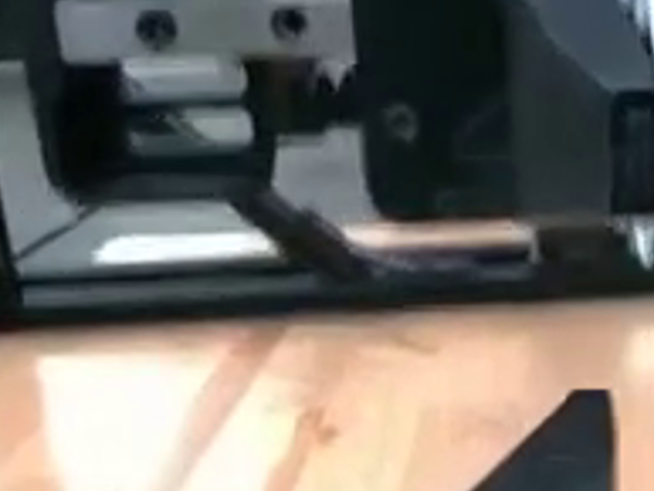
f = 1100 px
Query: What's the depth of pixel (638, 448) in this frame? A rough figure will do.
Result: 0.45 m.
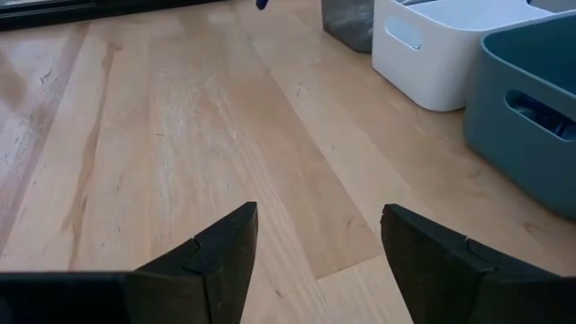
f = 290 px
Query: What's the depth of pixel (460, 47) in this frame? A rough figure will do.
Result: 0.23 m.
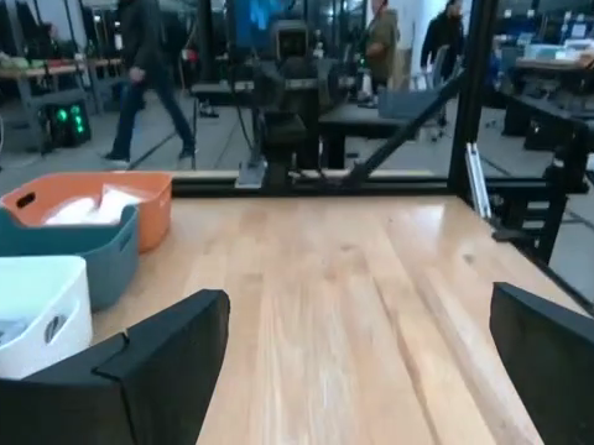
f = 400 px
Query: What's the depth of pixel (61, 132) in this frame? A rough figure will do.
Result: 4.20 m.
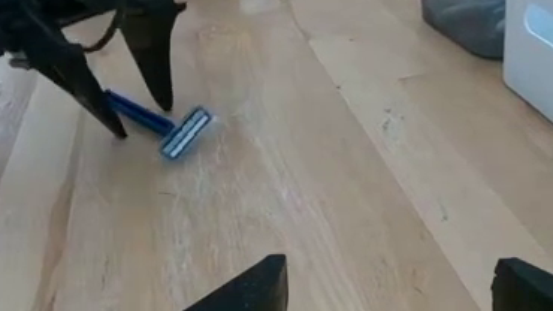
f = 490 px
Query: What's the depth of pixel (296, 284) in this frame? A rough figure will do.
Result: 0.23 m.
